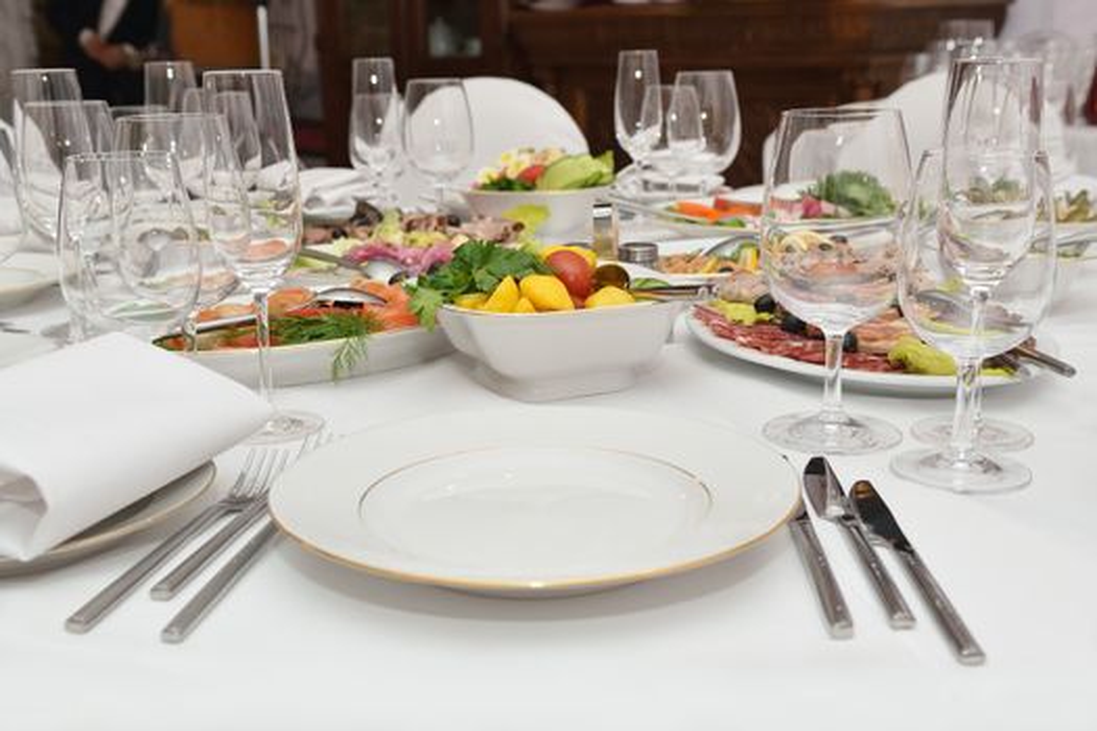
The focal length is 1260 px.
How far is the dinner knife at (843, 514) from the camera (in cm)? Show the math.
Edge pixels: (807, 461), (899, 629)
True span across the line of sight ≈ 12.4 cm
Span in the image = √((899 − 807)² + (629 − 461)²) = 192 px
Distance from the camera = focal length × true span / span in the image = 1260 × 12.4 / 192 = 81.4 cm
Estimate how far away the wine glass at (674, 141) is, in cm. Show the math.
Edge pixels: (677, 83), (674, 196)
True span across the line of sight ≈ 18.8 cm
Span in the image = √((677 − 674)² + (196 − 83)²) = 113 px
Distance from the camera = focal length × true span / span in the image = 1260 × 18.8 / 113 = 209.6 cm
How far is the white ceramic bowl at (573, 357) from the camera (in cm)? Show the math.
Edge pixels: (438, 322), (676, 319)
True span across the line of sight ≈ 21.2 cm
Span in the image = √((676 − 438)² + (322 − 319)²) = 238 px
Distance from the camera = focal length × true span / span in the image = 1260 × 21.2 / 238 = 112.2 cm
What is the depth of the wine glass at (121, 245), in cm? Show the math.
Edge pixels: (149, 152), (149, 340)
True span across the line of sight ≈ 14.5 cm
Span in the image = 340 − 152 = 188 px
Distance from the camera = focal length × true span / span in the image = 1260 × 14.5 / 188 = 97.2 cm
